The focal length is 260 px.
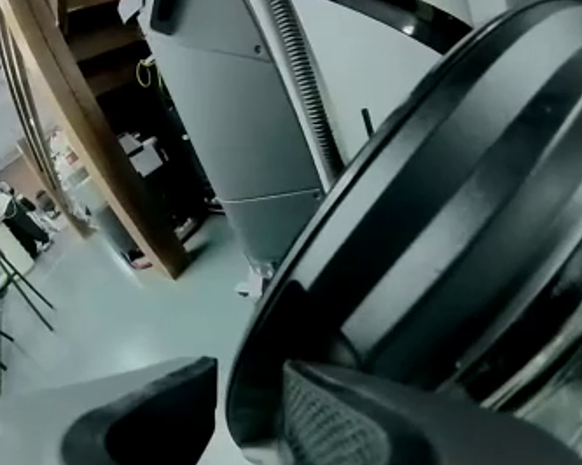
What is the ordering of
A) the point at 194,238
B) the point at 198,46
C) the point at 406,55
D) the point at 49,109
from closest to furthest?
the point at 406,55 → the point at 198,46 → the point at 49,109 → the point at 194,238

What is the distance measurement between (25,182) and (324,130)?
17.051 feet

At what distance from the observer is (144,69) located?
3.735 feet

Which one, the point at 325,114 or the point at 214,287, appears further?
the point at 214,287

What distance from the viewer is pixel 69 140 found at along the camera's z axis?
85.0cm

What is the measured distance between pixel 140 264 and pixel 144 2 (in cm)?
136.0

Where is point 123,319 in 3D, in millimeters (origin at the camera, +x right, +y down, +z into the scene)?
(-849, 451, 1150)

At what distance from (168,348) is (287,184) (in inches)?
32.31

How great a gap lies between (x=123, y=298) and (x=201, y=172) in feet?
2.884

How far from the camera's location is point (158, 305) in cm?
114.4

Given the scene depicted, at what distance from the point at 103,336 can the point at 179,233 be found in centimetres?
71.7

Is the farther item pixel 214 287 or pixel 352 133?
pixel 214 287

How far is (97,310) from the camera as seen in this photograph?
1.288m

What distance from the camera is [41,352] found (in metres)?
1.141

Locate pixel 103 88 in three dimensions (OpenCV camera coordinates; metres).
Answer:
(-0.999, -0.801, 1.117)

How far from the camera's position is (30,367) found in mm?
1051

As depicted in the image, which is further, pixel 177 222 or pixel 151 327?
pixel 177 222

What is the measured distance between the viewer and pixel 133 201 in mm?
1025

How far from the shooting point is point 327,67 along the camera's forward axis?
396 millimetres

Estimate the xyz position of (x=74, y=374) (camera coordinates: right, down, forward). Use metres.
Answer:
(-1.032, 0.707, 0.934)

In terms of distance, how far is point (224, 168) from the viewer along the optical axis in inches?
23.66

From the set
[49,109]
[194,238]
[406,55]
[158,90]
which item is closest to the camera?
[406,55]

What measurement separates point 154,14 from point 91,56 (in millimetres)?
980
